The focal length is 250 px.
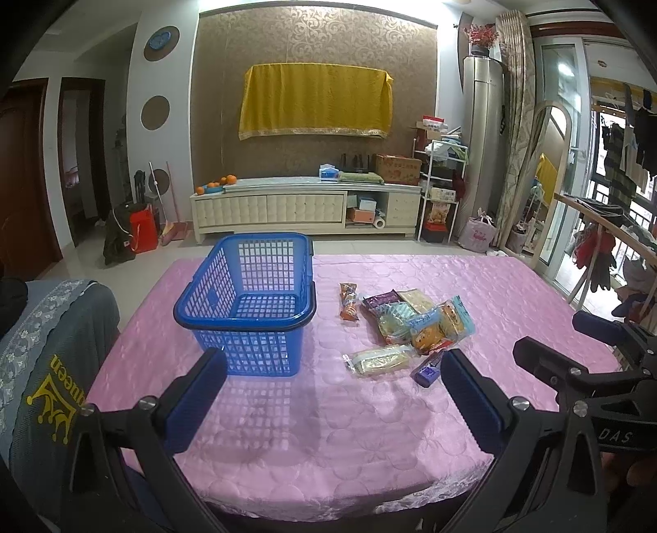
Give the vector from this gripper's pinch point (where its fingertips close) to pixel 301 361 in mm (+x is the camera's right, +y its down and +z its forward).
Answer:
(-47, 101, 246)

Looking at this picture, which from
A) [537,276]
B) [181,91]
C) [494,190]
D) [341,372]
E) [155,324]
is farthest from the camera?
[494,190]

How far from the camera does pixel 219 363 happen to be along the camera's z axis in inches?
3.89

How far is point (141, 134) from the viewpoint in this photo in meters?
1.445

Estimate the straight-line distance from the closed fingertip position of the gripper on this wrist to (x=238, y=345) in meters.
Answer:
0.205

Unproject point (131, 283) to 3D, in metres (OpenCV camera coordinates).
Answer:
(-1.306, 0.058, 1.262)

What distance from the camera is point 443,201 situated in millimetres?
1765

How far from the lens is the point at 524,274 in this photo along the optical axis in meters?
0.667

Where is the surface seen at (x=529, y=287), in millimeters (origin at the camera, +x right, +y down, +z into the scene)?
(602, 39, 597)

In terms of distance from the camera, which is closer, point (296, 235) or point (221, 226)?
point (296, 235)

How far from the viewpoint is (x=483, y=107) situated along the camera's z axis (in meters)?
1.395

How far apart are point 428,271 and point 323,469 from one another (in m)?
0.547

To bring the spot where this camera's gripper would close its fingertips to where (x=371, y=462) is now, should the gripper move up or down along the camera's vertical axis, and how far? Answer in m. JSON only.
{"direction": "down", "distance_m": 0.190}

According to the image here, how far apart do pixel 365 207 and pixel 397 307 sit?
149.7cm

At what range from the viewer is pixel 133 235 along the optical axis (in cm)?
148.1

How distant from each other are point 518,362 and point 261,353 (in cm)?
28.2

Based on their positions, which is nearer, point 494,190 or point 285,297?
point 285,297

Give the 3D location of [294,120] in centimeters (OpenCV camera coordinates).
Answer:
(-28.1, -116.9, 163.9)

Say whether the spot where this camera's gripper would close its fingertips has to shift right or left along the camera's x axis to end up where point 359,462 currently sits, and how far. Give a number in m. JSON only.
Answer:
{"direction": "right", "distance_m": 0.033}

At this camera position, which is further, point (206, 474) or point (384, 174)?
point (384, 174)

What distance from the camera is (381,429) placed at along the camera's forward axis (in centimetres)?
27.9

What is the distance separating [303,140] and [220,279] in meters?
1.737

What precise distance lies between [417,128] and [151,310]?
2.178m

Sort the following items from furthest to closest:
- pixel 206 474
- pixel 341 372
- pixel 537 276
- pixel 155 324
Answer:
pixel 537 276
pixel 155 324
pixel 341 372
pixel 206 474

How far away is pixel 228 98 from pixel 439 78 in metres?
1.800

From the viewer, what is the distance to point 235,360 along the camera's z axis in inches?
12.29

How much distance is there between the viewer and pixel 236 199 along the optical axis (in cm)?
162.4
